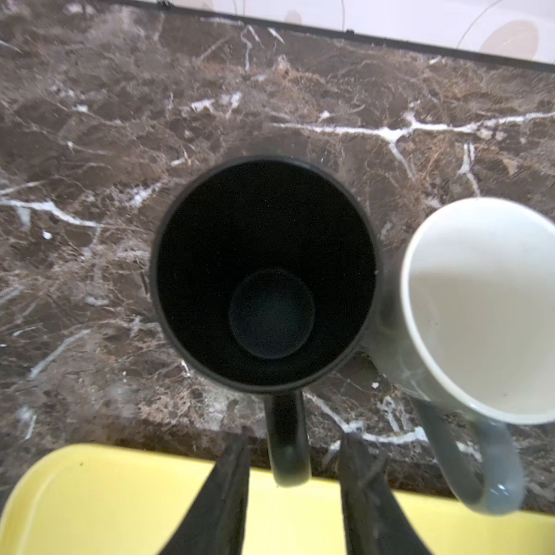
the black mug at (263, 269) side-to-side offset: Left by 0.7 inches.
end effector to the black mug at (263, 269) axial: 5.1 inches.
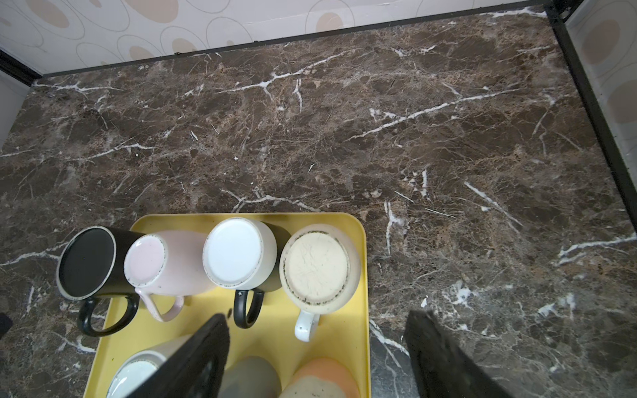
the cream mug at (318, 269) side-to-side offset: Right by 0.1 inches.
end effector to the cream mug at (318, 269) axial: 4.1 inches.
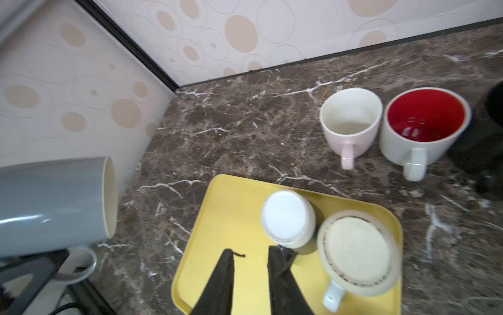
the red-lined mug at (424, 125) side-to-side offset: Right by 11.3 inches.
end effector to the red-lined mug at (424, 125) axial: 8.3 inches.
